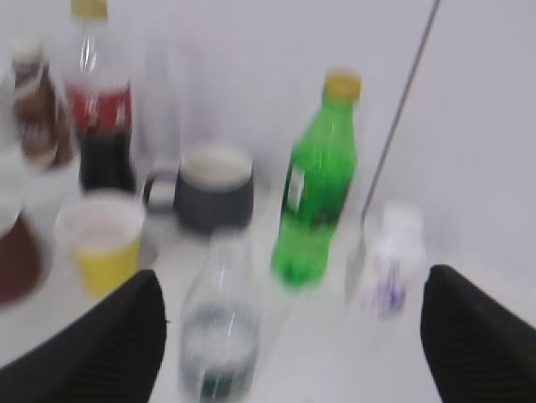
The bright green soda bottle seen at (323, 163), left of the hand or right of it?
Right.
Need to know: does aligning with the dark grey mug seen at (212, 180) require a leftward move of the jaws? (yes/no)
Yes.
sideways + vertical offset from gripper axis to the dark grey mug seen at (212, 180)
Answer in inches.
Left 3.1 inches, then down 3.7 inches.
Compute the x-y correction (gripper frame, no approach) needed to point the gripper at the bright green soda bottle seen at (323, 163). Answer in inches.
Right 1.0 inches, then down 2.0 inches.
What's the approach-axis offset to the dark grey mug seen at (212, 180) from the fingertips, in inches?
13.4 inches.
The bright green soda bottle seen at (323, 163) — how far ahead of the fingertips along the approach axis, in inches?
10.3 inches.
